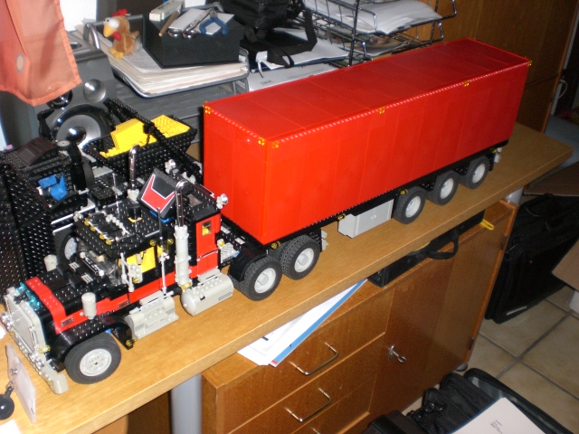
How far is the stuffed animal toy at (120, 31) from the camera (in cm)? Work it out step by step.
Edge pixels: (108, 17), (129, 54)
True size ≈ 9.1 cm
Size in pixels = √((129 − 108)² + (54 − 17)²) = 43 px
Focal length ≈ 640 px
Depth = focal length × true size / size in pixels = 640 × 9.1 / 43 = 135.4 cm
